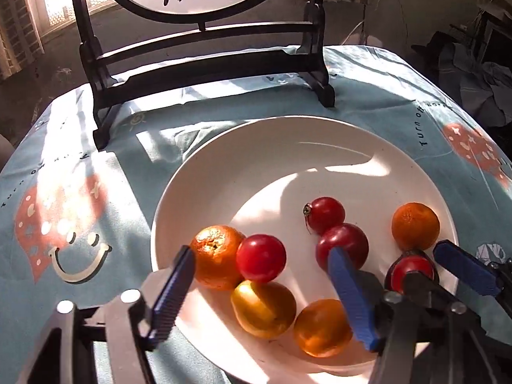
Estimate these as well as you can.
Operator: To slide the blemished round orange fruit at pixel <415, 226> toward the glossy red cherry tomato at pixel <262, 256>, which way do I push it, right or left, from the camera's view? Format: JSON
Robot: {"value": "left"}
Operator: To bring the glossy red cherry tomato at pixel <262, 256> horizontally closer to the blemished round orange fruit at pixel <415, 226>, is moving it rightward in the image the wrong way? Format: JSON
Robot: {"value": "no"}
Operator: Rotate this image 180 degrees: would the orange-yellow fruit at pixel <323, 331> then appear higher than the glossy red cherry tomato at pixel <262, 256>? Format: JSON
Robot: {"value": "yes"}
